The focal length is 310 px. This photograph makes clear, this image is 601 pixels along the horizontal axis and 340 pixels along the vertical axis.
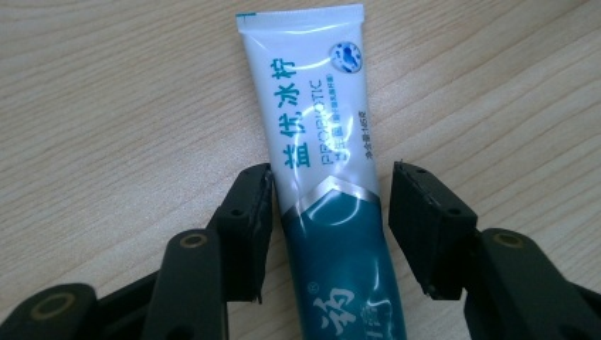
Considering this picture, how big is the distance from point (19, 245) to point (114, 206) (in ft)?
0.13

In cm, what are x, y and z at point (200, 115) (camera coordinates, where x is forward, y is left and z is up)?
(11.8, 3.9, 2.1)

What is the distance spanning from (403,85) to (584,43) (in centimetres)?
7.3

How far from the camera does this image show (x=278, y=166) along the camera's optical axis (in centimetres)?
10.1

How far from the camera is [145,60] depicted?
11.9 cm

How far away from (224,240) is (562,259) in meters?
0.12

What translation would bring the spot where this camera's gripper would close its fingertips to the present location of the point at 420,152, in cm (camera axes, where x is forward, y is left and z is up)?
(0.4, -3.6, 1.4)

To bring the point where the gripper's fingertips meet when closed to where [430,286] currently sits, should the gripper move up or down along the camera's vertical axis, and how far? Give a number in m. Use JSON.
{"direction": "down", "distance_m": 0.021}

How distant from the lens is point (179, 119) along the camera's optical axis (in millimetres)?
118

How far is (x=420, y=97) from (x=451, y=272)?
2.76 inches

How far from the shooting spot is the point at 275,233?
110 millimetres

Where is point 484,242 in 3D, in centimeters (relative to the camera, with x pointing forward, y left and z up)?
(6.5, -3.9, -1.5)

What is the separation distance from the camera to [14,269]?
0.12m

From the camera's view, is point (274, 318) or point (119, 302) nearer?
point (119, 302)

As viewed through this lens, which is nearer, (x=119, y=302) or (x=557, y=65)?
(x=119, y=302)

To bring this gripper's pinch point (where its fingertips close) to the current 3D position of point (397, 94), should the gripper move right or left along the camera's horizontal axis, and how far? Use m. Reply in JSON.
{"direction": "right", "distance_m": 0.028}

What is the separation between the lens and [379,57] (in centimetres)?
11.9

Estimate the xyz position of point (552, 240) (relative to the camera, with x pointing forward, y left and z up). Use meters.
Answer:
(0.115, -0.094, -0.026)

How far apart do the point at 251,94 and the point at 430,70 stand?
70 millimetres

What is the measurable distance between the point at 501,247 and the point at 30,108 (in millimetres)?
162

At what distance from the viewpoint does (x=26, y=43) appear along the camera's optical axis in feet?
0.39

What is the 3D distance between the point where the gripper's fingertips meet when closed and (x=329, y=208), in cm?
1.7

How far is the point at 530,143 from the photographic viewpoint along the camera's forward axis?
0.12 meters

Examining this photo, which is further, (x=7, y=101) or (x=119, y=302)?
(x=7, y=101)

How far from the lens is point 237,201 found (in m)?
0.07
